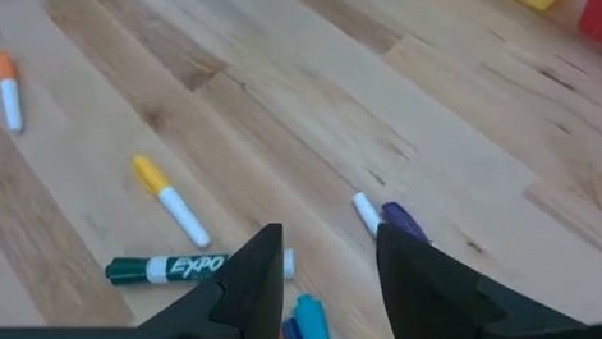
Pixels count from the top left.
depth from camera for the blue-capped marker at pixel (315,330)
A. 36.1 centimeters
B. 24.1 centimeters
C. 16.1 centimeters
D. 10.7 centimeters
B.
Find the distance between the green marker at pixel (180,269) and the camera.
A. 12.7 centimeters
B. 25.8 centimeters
B.
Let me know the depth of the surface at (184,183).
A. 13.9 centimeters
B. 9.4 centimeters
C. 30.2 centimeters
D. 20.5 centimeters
C.
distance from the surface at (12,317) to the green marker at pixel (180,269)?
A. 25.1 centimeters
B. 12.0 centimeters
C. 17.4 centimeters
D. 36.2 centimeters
B.
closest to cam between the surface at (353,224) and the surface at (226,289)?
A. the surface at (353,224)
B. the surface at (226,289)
B.
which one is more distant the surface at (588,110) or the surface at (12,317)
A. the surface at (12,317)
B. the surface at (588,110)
B.
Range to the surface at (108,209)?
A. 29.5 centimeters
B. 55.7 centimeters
A.
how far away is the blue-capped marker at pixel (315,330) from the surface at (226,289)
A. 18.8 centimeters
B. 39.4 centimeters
A.
